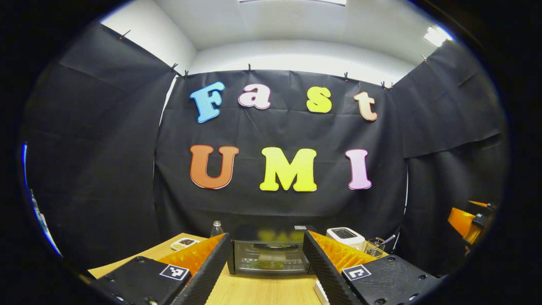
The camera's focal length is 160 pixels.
Question: Find the distance between the closed electric oven located at <269, 256> and the camera.
(a) 16 inches
(b) 33 inches
(c) 8 inches
Answer: (a)

Question: What's the depth to the point at <294, 223>?
(a) 14 inches
(b) 31 inches
(c) 7 inches
(d) 3 inches
Answer: (b)

Question: Find the depth of the point at <399, 154>.
(a) 58 inches
(b) 177 inches
(c) 101 inches
(d) 33 inches
Answer: (d)

Question: Estimate the distance between the camera and the point at <304, 126>.
(a) 17 inches
(b) 40 inches
(c) 61 inches
(d) 26 inches
Answer: (b)

Question: Estimate how far from the lens the point at <328, 207> is.
(a) 20 inches
(b) 32 inches
(c) 8 inches
(d) 13 inches
Answer: (b)

